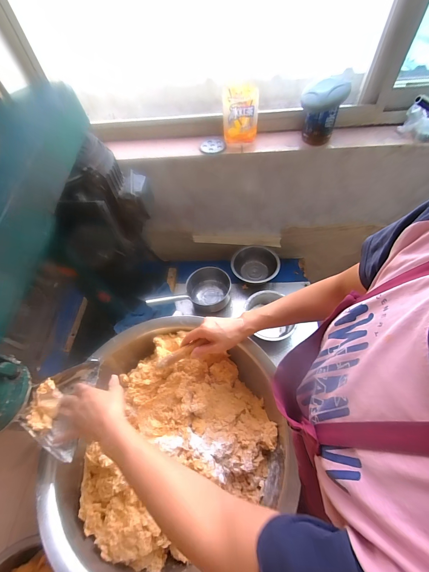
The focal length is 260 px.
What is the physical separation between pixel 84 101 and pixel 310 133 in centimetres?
72.5

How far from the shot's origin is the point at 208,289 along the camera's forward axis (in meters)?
0.992

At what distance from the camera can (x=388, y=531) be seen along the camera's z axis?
15.9 centimetres

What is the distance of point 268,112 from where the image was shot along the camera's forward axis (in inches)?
30.56

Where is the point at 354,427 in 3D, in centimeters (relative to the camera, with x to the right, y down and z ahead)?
(11.6, 11.7, 21.2)

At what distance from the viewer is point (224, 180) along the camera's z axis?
804 millimetres

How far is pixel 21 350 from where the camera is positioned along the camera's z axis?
2.885ft

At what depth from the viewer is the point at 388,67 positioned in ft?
2.249

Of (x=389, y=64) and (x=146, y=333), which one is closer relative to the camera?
(x=146, y=333)

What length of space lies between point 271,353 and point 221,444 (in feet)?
1.419

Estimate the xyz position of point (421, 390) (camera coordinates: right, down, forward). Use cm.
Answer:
(13.6, 6.8, 16.8)

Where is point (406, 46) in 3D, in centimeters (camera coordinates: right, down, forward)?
(48.6, -60.4, 64.6)

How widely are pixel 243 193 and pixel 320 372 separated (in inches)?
27.68

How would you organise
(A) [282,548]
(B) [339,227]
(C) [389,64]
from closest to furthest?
(A) [282,548] → (C) [389,64] → (B) [339,227]

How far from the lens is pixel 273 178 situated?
0.808m

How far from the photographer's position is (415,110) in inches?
28.74

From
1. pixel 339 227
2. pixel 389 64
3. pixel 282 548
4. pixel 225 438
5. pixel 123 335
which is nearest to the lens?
pixel 282 548

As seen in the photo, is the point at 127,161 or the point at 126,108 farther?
the point at 126,108

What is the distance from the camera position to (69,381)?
0.508 meters

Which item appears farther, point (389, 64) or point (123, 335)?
point (389, 64)

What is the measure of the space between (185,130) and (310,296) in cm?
64.4

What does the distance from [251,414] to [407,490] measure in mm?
420

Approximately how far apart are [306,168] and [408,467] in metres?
0.794
